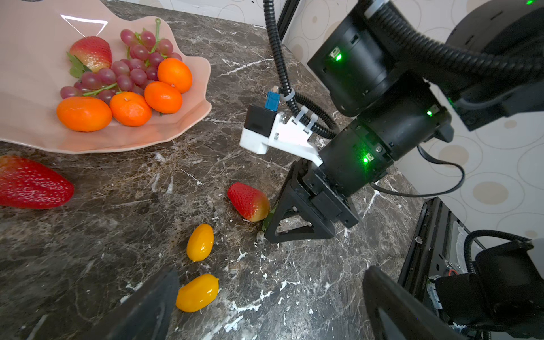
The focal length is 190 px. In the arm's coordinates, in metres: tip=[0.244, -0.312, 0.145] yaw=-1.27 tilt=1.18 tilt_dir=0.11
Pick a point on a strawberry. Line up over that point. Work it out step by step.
Strawberry: pixel (248, 199)
Spot straight below the gripper: (209, 307)
Gap right in the image ≈ 0.022 m
Gap up in the image ≈ 0.104 m
Image right, in the arm's axes = (cos(yaw), sin(yaw)) = (cos(-1.27), sin(-1.27)) = (0.296, -0.955)
Image up, in the arm's axes = (-sin(yaw), cos(yaw)) = (0.955, 0.296)
Move = gap right · image right + gap up · image up = 0.022 · (0.296, -0.955) + 0.104 · (0.955, 0.296) = (0.106, 0.010) m
Target = tip + move = (0.244, -0.312) + (0.106, 0.010) = (0.350, -0.302) m
Length of the move = √(0.106² + 0.010²) = 0.106 m
Lined up before moving (within 0.02 m)? 0.106 ≥ 0.02, so no
